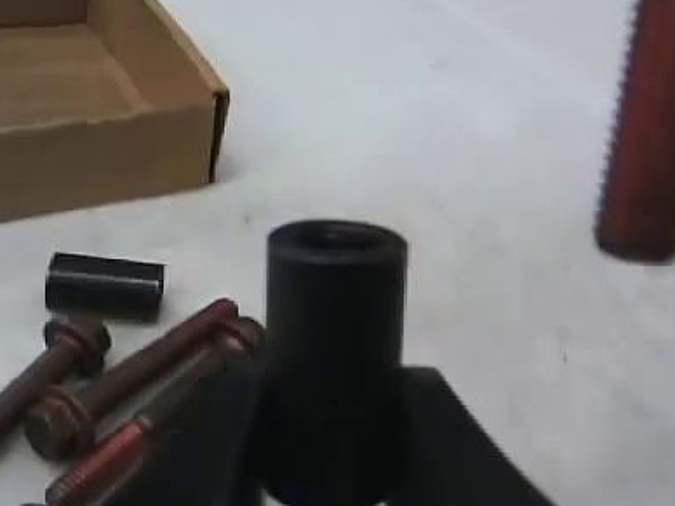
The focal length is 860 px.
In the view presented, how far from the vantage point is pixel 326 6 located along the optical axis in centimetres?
49.3

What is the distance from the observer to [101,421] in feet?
0.759

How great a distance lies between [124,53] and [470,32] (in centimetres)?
20.9

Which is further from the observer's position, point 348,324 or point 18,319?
point 18,319

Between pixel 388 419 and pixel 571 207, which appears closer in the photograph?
pixel 388 419

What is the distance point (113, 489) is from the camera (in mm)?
213

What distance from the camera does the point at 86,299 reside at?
261mm

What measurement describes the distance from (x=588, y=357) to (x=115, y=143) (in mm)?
176

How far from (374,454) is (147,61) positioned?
0.292 metres

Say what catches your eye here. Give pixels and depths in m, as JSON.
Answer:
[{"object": "white cloth", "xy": [484, 84], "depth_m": 0.443}, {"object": "black sleeve", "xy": [334, 341], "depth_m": 0.103}]

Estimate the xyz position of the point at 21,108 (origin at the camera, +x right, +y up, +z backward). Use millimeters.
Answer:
(-131, 60, -350)

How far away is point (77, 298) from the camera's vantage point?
0.853 feet

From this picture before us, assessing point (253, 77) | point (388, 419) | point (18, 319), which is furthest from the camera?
point (253, 77)

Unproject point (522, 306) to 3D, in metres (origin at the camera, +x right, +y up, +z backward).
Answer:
(0.065, -0.019, -0.304)

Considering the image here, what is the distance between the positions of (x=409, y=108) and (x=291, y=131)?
0.066m

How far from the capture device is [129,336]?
0.860 feet

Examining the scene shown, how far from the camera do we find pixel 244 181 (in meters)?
0.338

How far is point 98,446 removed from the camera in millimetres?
219
